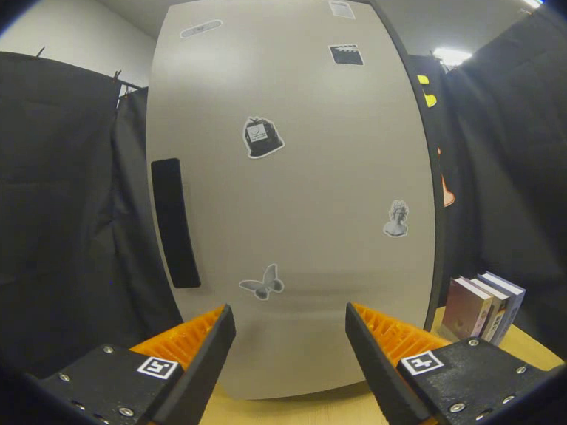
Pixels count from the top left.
the depth at the dark vertical handle located at (174, 222) in centimetres?
=> The camera is separated from the dark vertical handle located at (174, 222) by 22.4 cm.
Figure out the depth difference between the books located at (482, 308) and the closer bust located at (396, 218)
(in centimetres)
=> The camera's distance to the books located at (482, 308) is greater than its distance to the bust located at (396, 218) by 9.9 cm.
Quick one: the spot at pixel (450, 266) or the butterfly located at (266, 284), which is farther out from the camera?
=> Of the two, the butterfly located at (266, 284) and the spot at pixel (450, 266), the farther is the spot at pixel (450, 266).
Give me the depth of the spot at pixel (392, 158). (in centimetres)
=> The distance from the camera to the spot at pixel (392, 158) is 21.7 cm.
What is the direct line distance between the spot at pixel (392, 158) and the cabinet door located at (293, 188) in centimetres?
=> distance from the spot at pixel (392, 158) to the cabinet door located at (293, 188) is roughly 10.5 cm
